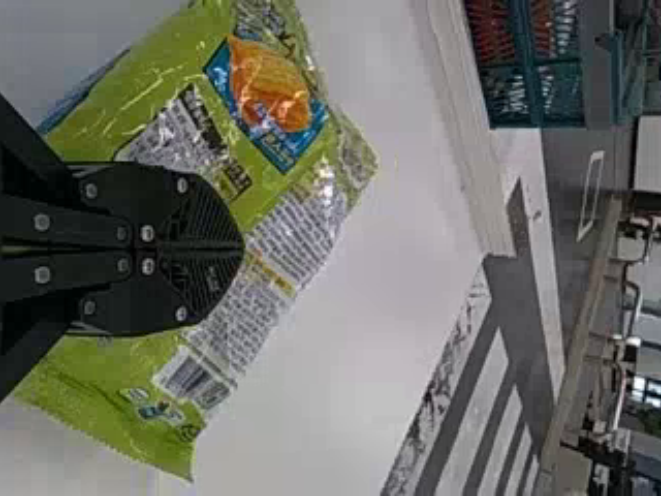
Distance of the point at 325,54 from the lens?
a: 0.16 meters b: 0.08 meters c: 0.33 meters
c
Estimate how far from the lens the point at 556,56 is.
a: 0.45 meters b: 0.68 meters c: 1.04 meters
a
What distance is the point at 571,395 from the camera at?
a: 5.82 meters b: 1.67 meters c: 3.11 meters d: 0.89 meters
a
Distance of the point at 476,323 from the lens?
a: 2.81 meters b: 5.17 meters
a
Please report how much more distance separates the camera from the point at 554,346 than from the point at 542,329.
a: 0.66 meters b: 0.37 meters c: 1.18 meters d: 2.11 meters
a
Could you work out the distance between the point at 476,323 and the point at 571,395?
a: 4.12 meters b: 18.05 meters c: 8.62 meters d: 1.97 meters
a
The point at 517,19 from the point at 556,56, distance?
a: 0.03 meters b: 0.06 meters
b
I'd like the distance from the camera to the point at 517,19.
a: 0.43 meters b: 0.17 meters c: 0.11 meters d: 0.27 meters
a
